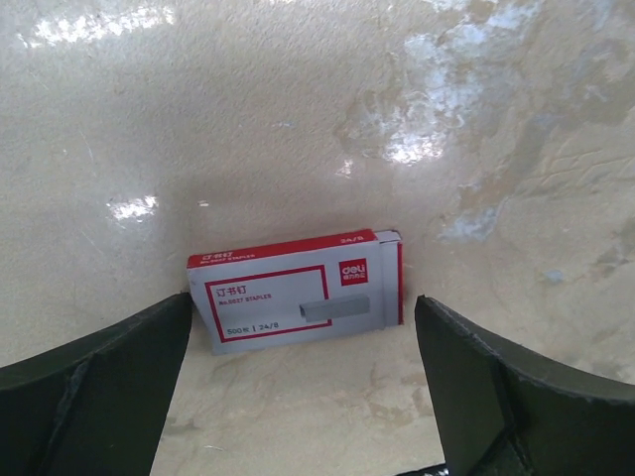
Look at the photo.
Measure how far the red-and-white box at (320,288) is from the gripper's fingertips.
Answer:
I estimate 1.3 cm.
